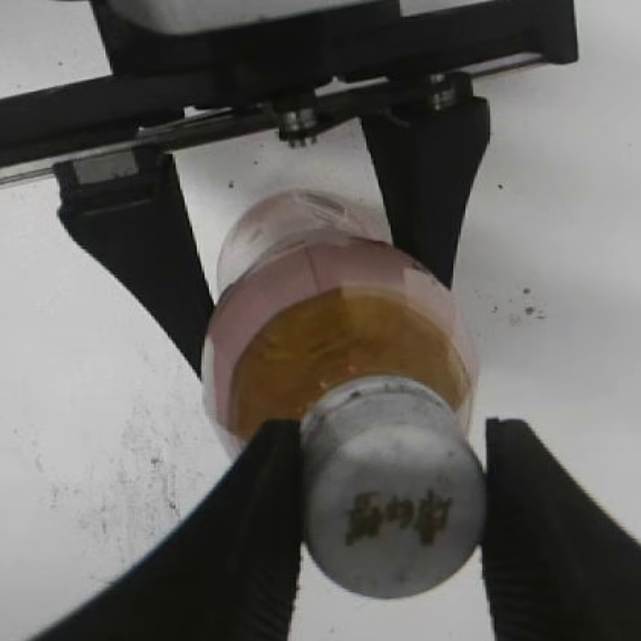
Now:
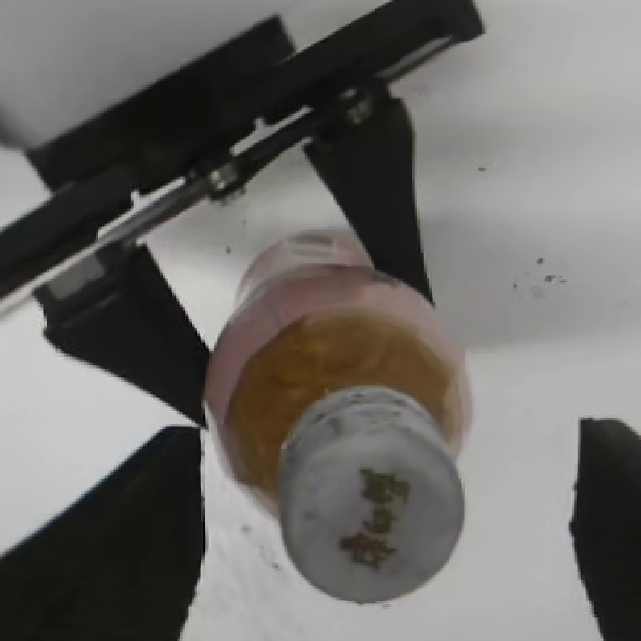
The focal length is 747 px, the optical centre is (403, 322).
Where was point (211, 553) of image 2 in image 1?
[113, 473]
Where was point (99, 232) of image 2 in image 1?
[141, 130]
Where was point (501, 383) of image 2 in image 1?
hidden
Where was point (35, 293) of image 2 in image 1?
[57, 169]
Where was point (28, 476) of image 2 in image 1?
out of view
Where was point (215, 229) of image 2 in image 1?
[228, 161]
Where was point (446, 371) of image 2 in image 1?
[466, 381]
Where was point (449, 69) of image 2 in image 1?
[504, 80]
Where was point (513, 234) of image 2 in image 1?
[510, 257]
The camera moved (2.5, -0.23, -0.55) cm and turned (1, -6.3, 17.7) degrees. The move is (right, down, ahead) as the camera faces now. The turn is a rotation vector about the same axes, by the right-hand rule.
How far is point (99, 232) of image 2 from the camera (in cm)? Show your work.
Same point in image 1: (141, 130)
Lens distortion: small
With the camera's turn undone = (141, 130) rotated by (-1, 6.3, -17.7) degrees = (188, 223)
Disparity in x = 188 − 99 = 89 px
Pixels from centre = 188 − 403 = -215 px
Depth = (focal length × move right − pixels from centre × move ahead) ÷ disparity = (747 × 2.5 − (-215) × (-0.55)) ÷ 89 = (1867.5 − 118.25) ÷ 89 = 1749.25 ÷ 89 = 19.7 cm
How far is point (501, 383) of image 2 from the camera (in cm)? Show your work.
Same point in image 1: hidden, so can't triangulate
Depth ≈ 35.3 cm
